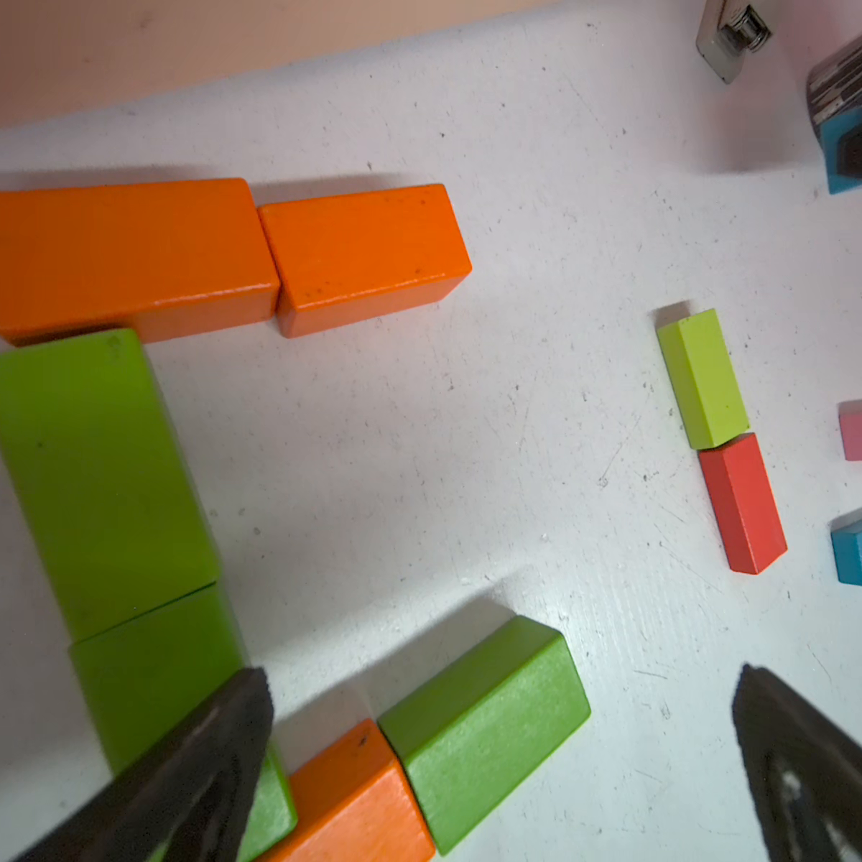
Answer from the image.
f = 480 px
How far off is the green block from the hand's fingertips, in centimeters? A rough figure will do. Reply in plain English.
Answer:
Around 6 cm to the green block.
